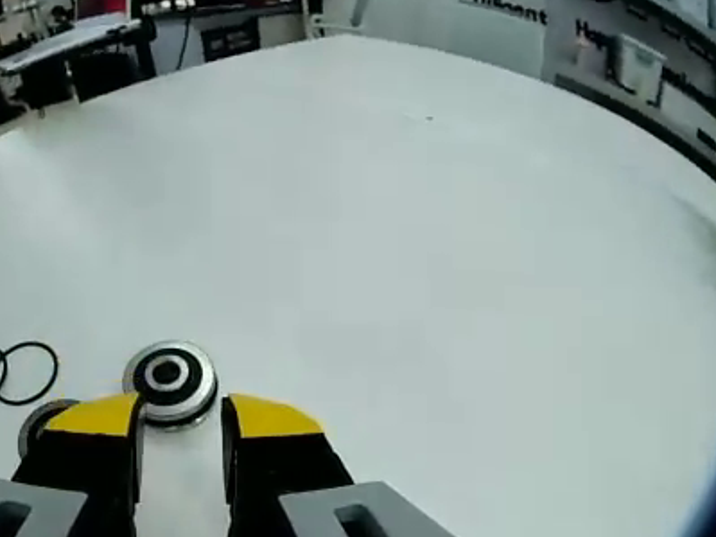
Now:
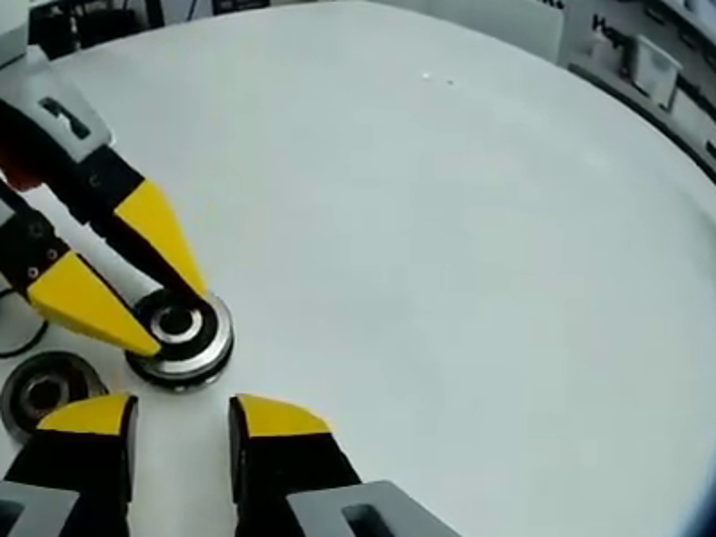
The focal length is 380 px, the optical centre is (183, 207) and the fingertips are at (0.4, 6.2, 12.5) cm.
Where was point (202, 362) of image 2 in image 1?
[189, 405]
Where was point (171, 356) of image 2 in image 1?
[163, 402]
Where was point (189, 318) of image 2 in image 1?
[177, 369]
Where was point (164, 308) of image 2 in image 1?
[156, 360]
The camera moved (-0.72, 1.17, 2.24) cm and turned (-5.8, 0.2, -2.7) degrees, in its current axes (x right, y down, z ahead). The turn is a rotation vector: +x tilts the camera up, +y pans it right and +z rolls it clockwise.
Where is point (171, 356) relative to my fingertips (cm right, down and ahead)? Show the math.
In image 1: (163, 402)
Lens distortion: too large to triangulate
Depth by eye ≈ 13.1 cm
Right of the camera ≈ -0.5 cm
Down from the camera ≈ 5.4 cm
Offset = (right, down, depth) − fingertips = (-0.5, 5.4, 13.1) − (0.4, 6.2, 12.5) = (-0.9, -0.8, 0.6) cm
If I closed now, would that point be between the fingertips? maybe
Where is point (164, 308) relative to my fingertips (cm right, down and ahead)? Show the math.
In image 1: (156, 360)
Lens distortion: too large to triangulate
Depth by eye ≈ 14.6 cm
Right of the camera = (x − centre x) × depth ÷ focal length = (164 − 183) × 14.6 ÷ 380 = -0.7 cm
Down from the camera = (y − centre y) × depth ÷ focal length = (308 − 207) × 14.6 ÷ 380 = 3.9 cm
Offset = (right, down, depth) − fingertips = (-0.7, 3.9, 14.6) − (0.4, 6.2, 12.5) = (-1.1, -2.3, 2.1) cm
If I closed now, would that point be between the fingertips? no
